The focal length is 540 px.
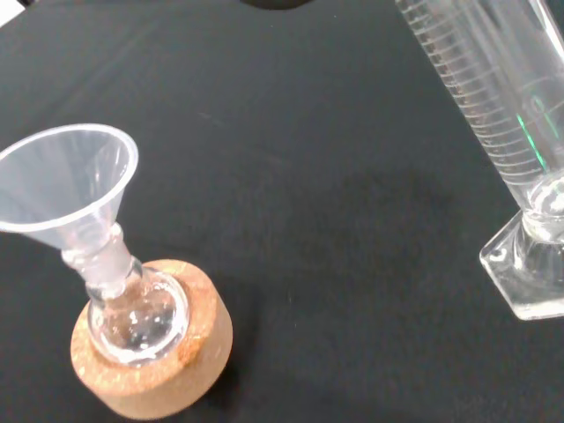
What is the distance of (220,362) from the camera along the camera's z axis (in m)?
0.279

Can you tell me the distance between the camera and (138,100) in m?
0.502

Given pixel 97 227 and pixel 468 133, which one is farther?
pixel 468 133

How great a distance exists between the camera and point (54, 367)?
0.313 metres

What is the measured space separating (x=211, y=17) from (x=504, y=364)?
47.7 cm

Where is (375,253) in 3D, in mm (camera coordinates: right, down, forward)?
(54, 24, 318)

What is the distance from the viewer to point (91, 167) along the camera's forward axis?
0.237 meters

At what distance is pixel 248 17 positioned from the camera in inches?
22.51

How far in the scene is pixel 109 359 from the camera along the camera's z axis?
10.20 inches

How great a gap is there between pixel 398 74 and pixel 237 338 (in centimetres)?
25.9

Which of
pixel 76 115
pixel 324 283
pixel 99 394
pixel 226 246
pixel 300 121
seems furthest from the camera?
pixel 76 115

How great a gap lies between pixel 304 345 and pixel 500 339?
0.097 metres

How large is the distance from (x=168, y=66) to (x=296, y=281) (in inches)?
12.24

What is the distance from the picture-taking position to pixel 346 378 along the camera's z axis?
10.54 inches

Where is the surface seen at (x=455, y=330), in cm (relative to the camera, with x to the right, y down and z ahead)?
(8.6, 6.0, 27.3)

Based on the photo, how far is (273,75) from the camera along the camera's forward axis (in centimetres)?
48.0

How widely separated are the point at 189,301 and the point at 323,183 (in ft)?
0.440

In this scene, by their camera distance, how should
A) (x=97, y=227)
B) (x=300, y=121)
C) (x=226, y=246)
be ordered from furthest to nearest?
(x=300, y=121) > (x=226, y=246) > (x=97, y=227)

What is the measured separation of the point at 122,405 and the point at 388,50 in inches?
13.88

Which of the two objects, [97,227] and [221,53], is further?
[221,53]

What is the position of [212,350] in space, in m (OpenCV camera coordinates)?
(-0.036, 0.069, 0.270)

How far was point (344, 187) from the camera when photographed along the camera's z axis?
1.188 ft
